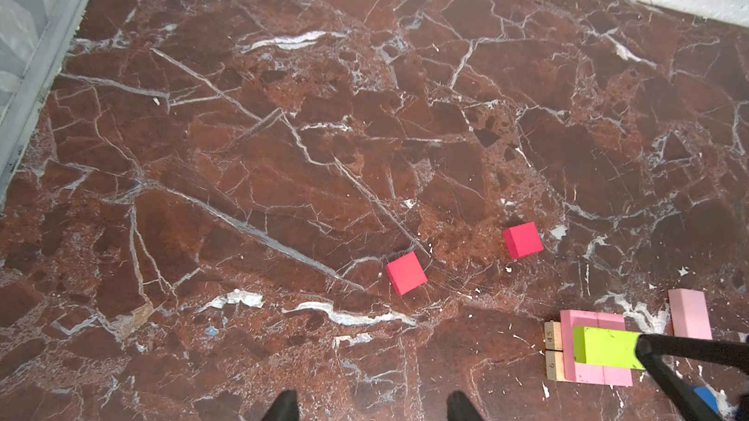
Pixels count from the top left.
Which way should a wrist camera swing, left or right, to re-center its view from the pink bar at pixel (686, 300) to the red cube at pixel (404, 270)? Answer in JSON. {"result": "left"}
With the origin at the pink bar at pixel (686, 300) and x increasing to the left in the image, is the red cube at pixel (404, 270)'s x coordinate negative or positive? Answer in JSON. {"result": "positive"}
